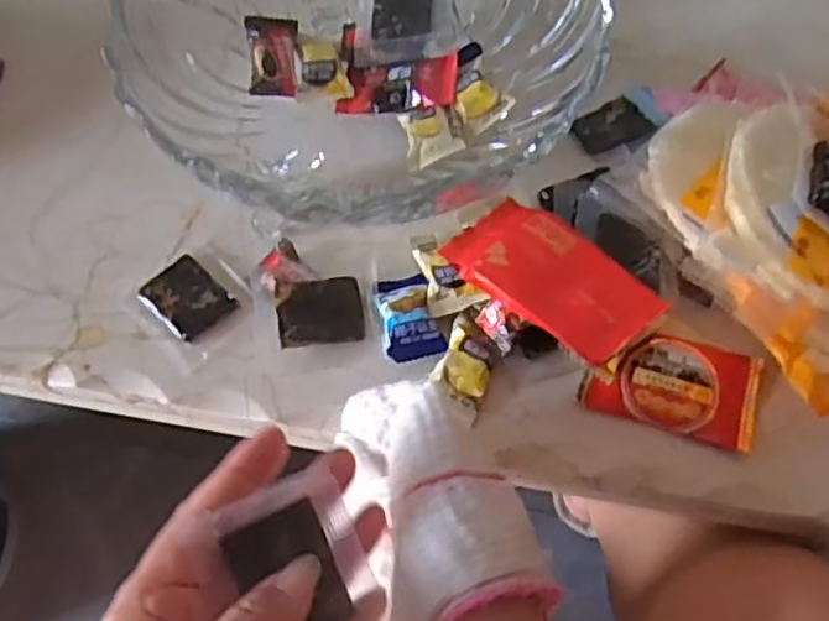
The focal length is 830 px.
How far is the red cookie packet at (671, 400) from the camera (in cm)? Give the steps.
Edges: (585, 372), (755, 418)
Actual span: about 8.5 cm
Span in the image = sqrt((755 - 585)^2 + (418 - 372)^2) = 176 px
Distance from the camera = focal length * actual span / span in the image = 830 * 8.5 / 176 = 40.1 cm
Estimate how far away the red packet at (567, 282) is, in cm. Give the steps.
Edges: (475, 222), (638, 336)
Actual span: about 9.6 cm
Span in the image = sqrt((638 - 475)^2 + (336 - 222)^2) = 199 px
Distance from the camera = focal length * actual span / span in the image = 830 * 9.6 / 199 = 40.0 cm
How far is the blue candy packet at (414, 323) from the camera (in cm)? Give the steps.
Edges: (401, 279), (418, 359)
Actual span: about 4.1 cm
Span in the image = sqrt((418 - 401)^2 + (359 - 279)^2) = 82 px
Distance from the camera = focal length * actual span / span in the image = 830 * 4.1 / 82 = 41.5 cm
